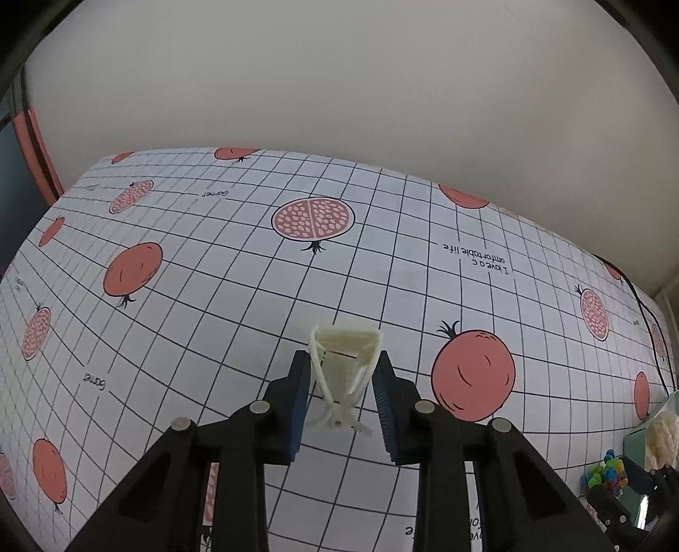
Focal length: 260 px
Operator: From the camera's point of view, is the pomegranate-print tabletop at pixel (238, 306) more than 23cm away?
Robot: no
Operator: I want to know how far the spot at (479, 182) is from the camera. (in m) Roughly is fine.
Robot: 0.32m or so.
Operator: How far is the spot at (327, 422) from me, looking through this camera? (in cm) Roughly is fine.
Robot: The depth is 13cm.
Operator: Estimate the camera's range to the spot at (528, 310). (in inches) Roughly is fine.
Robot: Depth: 7in.
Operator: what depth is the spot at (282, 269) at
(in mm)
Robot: I'd estimate 188mm.
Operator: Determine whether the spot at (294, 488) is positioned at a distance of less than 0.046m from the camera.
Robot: no
